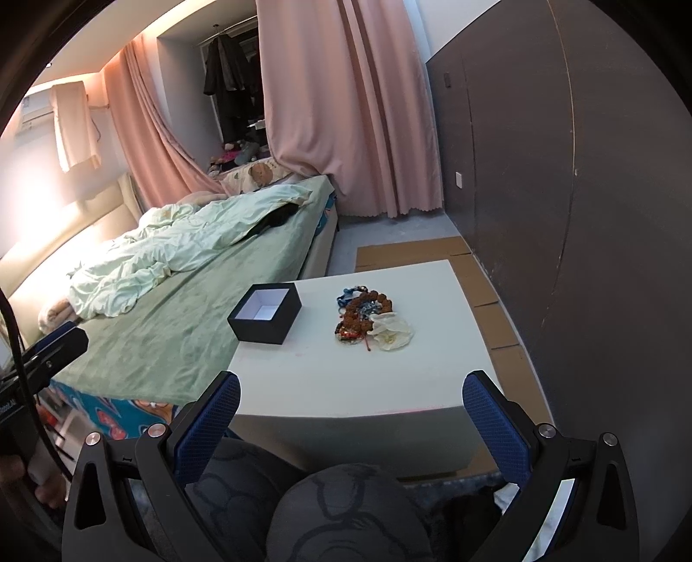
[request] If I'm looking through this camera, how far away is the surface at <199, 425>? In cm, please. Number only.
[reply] 7.0
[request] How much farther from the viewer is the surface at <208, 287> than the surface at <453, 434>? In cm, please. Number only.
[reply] 37.4
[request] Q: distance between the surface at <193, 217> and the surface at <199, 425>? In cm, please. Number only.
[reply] 158.5
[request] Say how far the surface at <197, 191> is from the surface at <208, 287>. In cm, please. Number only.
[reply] 162.8
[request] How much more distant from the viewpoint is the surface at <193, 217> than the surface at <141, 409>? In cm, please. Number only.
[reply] 90.0
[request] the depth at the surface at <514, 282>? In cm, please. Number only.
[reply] 89.5
